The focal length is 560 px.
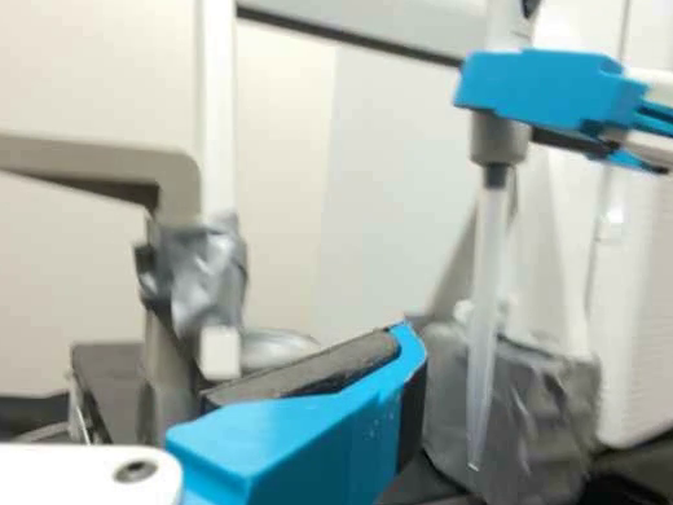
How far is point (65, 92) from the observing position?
0.949 meters

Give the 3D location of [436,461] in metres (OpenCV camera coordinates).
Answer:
(0.085, 0.178, 0.477)

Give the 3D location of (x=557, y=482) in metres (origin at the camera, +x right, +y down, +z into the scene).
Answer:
(0.171, 0.179, 0.437)

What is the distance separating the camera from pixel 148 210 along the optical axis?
0.326 metres

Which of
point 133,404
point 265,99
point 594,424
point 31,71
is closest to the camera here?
point 594,424

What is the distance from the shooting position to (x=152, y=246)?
33.4 cm

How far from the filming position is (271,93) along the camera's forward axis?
112.0 cm

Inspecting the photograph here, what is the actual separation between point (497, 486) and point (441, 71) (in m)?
0.390

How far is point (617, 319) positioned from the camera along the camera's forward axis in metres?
0.454

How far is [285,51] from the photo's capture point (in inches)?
44.18

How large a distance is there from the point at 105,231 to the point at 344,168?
0.559 meters

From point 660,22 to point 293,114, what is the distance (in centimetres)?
78.5

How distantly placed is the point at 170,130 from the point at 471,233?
66.8 centimetres

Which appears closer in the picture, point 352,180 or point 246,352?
point 246,352

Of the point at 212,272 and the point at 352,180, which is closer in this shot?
the point at 212,272

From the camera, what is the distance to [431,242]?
1.926 feet

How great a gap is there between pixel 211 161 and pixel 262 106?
822mm

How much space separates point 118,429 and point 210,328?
28.3 centimetres

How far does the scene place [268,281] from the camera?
3.764ft

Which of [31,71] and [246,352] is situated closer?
[246,352]

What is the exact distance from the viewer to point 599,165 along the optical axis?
46.6 cm

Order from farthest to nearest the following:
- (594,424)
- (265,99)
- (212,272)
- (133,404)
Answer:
(265,99) > (133,404) > (594,424) > (212,272)

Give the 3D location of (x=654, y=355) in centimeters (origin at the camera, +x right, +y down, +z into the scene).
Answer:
(26.9, 8.8, 47.9)
